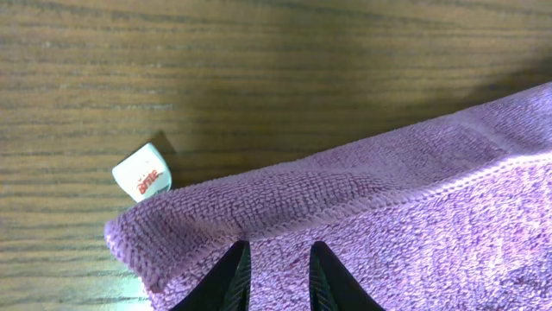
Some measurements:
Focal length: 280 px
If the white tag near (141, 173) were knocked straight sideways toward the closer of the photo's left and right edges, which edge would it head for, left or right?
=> left
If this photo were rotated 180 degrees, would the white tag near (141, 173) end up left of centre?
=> no
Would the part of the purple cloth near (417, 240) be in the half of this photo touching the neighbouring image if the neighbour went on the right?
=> yes
